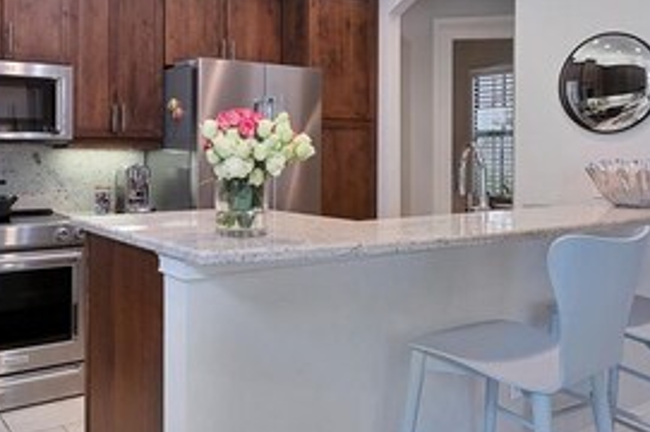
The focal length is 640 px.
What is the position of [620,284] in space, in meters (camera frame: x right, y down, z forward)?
(0.78, 0.17, 1.90)

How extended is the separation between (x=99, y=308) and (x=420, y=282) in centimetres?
110

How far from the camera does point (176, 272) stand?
166 cm

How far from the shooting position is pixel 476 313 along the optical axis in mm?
2438

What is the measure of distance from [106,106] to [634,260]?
9.75 ft

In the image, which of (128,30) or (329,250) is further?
(128,30)

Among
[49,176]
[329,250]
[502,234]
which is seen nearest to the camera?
[329,250]

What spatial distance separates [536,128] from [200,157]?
1.94 metres

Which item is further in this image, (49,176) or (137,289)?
(49,176)

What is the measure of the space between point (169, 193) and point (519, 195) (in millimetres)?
2113

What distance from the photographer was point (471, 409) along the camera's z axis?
7.99 feet

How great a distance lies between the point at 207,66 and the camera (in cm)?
377

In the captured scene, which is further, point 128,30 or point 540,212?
point 128,30

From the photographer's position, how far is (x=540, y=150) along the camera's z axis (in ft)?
12.4

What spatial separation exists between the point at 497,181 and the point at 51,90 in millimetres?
4271

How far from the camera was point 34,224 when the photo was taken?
3181 mm

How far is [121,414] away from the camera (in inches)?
80.4

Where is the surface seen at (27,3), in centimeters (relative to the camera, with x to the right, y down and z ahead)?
(-165, -117, 325)

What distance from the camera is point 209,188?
3.90 m

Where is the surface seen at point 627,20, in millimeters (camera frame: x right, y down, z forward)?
(1474, -993, 3373)

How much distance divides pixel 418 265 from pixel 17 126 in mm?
2371

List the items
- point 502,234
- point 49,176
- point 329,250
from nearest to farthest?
1. point 329,250
2. point 502,234
3. point 49,176

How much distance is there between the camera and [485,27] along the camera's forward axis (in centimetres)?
534
